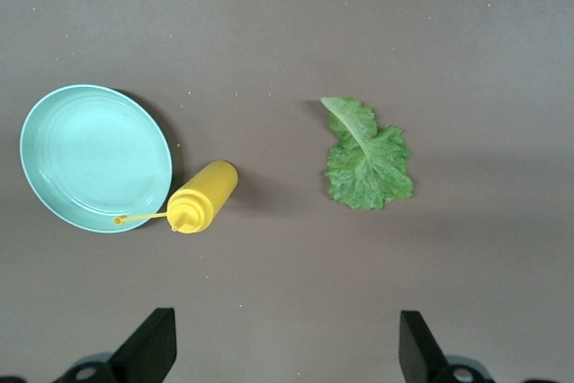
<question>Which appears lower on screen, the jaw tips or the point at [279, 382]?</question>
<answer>The point at [279, 382] is lower in the picture.</answer>
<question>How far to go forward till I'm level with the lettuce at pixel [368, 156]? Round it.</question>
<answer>0.34 meters in the pointing direction.</answer>
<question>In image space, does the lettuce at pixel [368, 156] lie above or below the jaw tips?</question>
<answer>The lettuce at pixel [368, 156] appears above the jaw tips in the image.</answer>
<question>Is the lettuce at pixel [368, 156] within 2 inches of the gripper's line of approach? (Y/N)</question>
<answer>N</answer>
